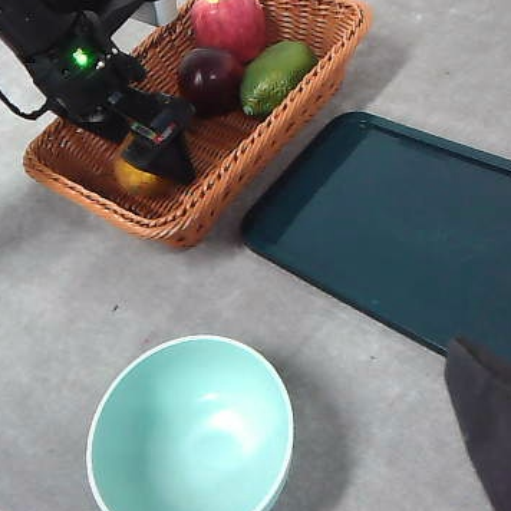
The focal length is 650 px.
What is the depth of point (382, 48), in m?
0.619
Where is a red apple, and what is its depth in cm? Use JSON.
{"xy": [228, 19], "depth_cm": 59.1}
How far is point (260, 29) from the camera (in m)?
0.606
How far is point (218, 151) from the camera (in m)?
0.570
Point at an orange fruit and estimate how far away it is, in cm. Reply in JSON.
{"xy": [137, 180], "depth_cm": 53.9}
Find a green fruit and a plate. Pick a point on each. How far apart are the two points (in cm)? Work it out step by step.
Green fruit: pixel (276, 76), depth ~ 54.2 cm
Plate: pixel (455, 236), depth ~ 45.8 cm
Difference across the image ~ 17.5 cm
Depth difference = 54.2 - 45.8 = 8.4 cm
Distance = sqrt(difference across the image**2 + depth difference**2) = sqrt(17.5**2 + 8.4**2) = 19.4 cm
